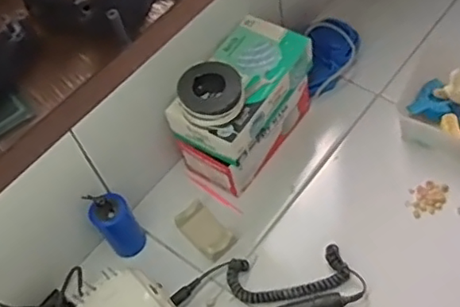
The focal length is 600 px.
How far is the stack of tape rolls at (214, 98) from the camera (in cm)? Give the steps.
Endpoints: (176, 93), (243, 93)
Physical size ~ 9.1 cm
Size in pixels = 243 - 176 = 67 px
Distance from the camera = focal length * physical size / size in pixels = 600 * 9.1 / 67 = 81.5 cm
